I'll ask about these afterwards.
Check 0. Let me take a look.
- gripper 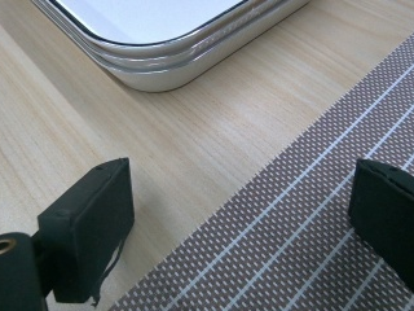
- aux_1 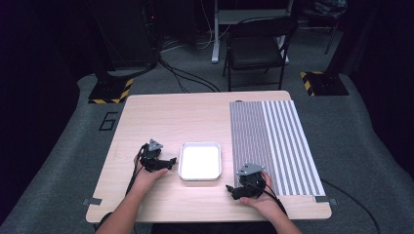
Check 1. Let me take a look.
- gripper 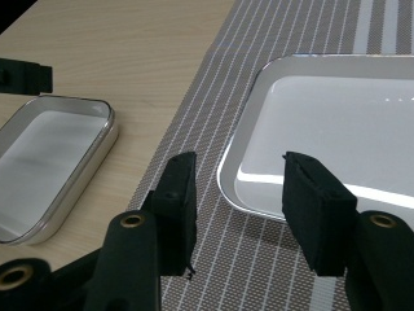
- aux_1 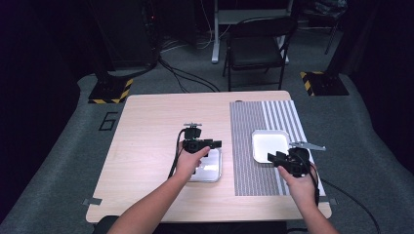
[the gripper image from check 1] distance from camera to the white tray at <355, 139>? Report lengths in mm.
204 millimetres

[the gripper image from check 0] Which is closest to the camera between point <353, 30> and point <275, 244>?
point <275, 244>

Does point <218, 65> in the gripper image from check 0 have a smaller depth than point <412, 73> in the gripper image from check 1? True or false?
true

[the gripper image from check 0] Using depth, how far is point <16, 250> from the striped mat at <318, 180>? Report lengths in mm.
95 millimetres

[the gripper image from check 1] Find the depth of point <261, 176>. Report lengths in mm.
211 millimetres

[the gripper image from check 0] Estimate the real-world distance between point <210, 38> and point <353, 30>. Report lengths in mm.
90 millimetres

